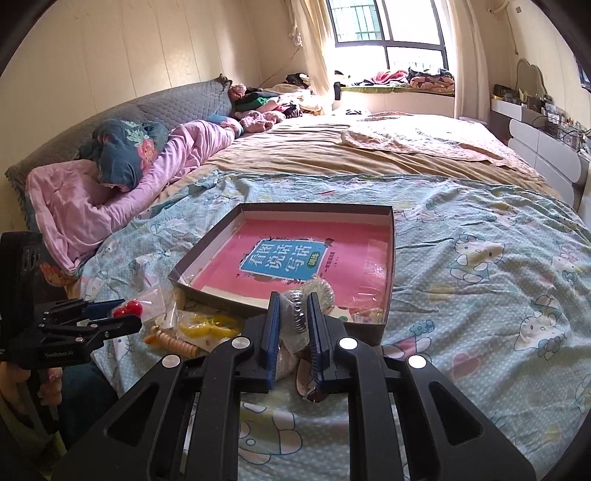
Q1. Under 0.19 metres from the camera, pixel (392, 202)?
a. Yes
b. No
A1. b. No

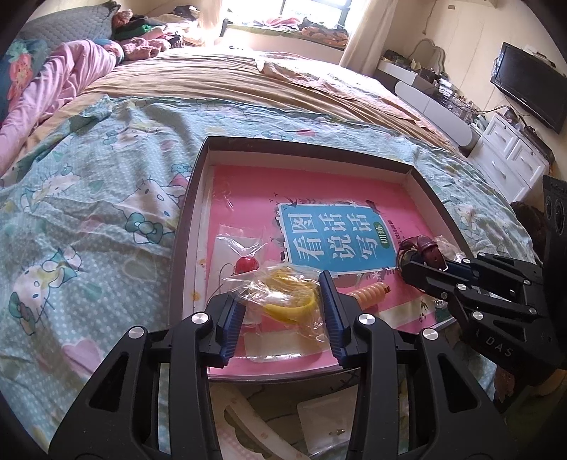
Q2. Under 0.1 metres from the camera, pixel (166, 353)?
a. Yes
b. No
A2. a. Yes

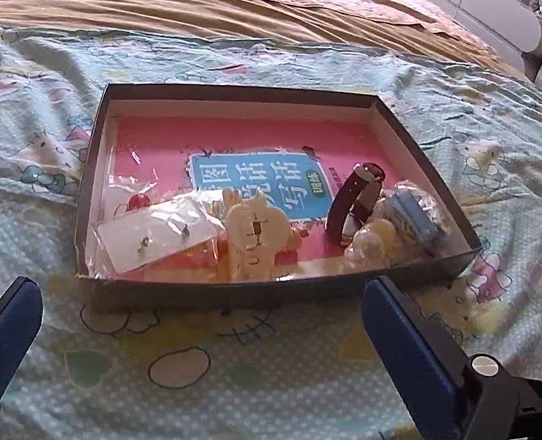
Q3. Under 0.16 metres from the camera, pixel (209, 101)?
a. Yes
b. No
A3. b. No

